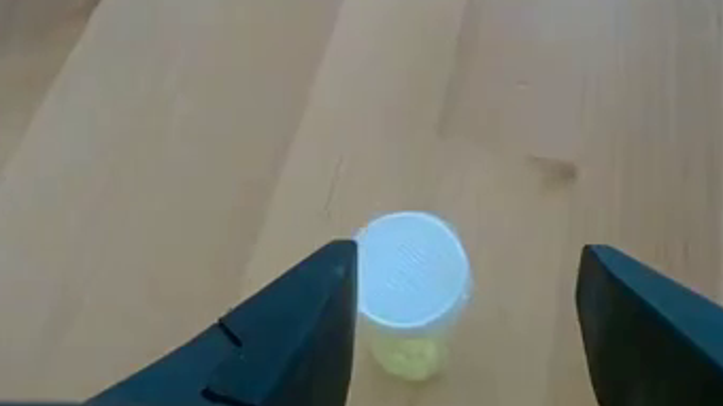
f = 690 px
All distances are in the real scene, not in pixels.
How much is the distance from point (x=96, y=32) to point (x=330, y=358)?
roughly 222 mm
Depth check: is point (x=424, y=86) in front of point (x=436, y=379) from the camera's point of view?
no
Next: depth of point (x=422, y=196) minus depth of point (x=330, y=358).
roughly 138 mm
